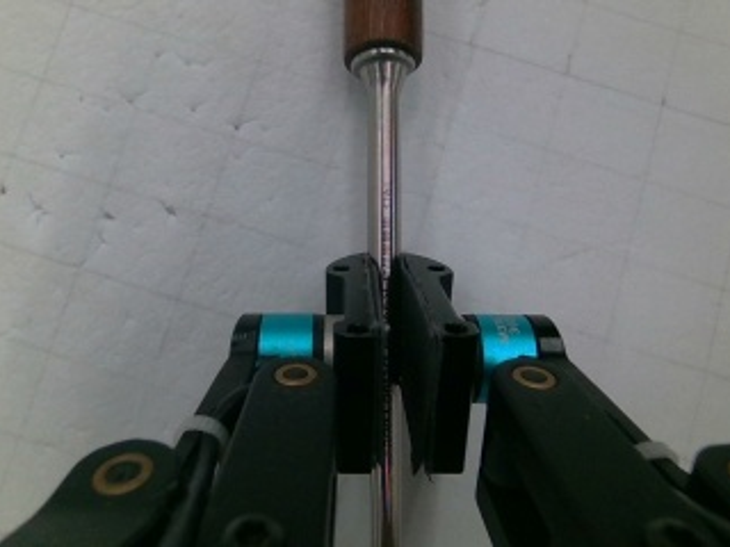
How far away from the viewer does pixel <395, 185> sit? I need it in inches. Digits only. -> 4.2
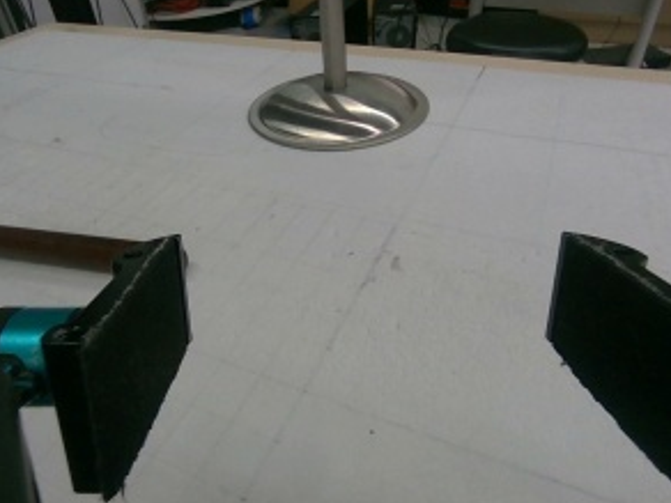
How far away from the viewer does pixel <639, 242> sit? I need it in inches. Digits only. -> 10.5
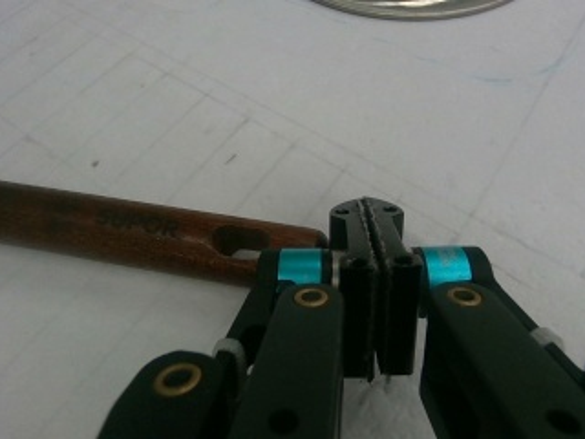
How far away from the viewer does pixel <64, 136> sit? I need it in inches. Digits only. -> 5.5
